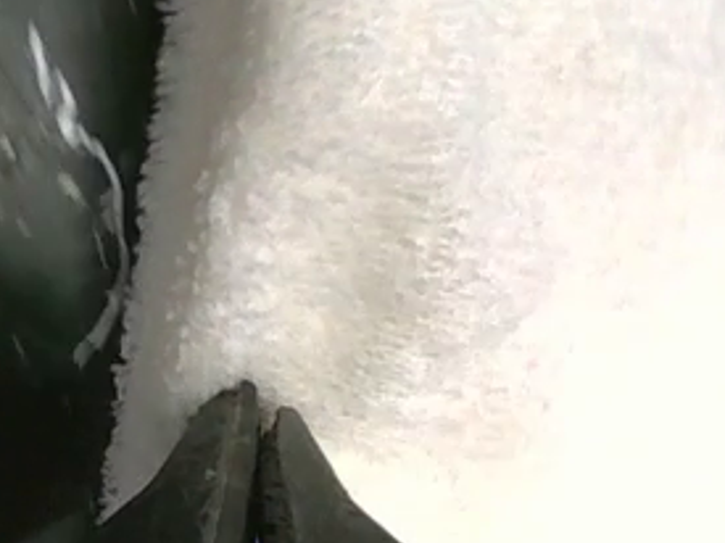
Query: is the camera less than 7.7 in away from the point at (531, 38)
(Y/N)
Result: Y.
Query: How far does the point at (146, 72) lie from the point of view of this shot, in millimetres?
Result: Somewhere near 128 mm.
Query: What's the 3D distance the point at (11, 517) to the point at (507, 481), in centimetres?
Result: I get 8.1 cm.
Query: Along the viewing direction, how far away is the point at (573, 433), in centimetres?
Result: Maybe 19.4 cm.
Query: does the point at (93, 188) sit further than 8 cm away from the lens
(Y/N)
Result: Y.
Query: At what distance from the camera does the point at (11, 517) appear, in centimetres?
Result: Roughly 13.7 cm.
